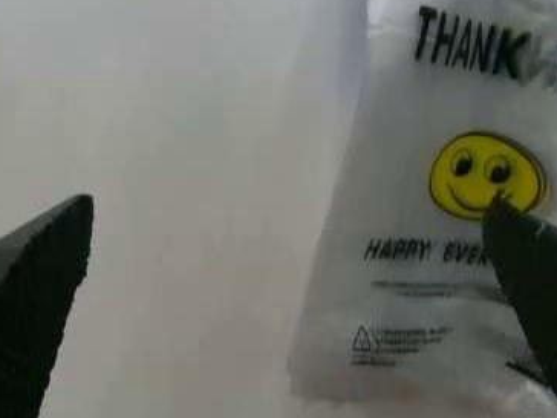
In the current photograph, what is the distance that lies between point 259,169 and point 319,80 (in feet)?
0.27

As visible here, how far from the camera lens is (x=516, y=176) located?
458 millimetres

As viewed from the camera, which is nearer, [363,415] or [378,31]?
[378,31]

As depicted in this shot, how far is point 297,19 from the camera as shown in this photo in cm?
43.2

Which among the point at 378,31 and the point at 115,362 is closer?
the point at 378,31

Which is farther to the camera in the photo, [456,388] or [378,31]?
[456,388]

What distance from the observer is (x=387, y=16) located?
35.6 centimetres

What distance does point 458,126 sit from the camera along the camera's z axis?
441mm

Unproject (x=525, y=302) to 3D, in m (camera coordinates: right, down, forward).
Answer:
(0.053, 0.015, 0.110)

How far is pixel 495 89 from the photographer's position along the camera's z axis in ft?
1.45

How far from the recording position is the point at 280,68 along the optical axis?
44.2 centimetres

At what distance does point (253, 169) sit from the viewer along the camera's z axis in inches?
18.39

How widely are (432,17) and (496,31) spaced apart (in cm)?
8.8

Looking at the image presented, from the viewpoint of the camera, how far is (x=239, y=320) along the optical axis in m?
0.51

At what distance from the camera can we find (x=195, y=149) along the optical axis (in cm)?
45.6

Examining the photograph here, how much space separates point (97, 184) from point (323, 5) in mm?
239

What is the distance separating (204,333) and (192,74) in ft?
0.66

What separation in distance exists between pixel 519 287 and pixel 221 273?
40.1 centimetres

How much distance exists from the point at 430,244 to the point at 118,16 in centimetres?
31.4

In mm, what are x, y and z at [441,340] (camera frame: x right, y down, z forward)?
(152, 93, 475)

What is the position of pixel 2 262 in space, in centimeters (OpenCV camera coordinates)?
(-5.2, 0.8, 9.0)
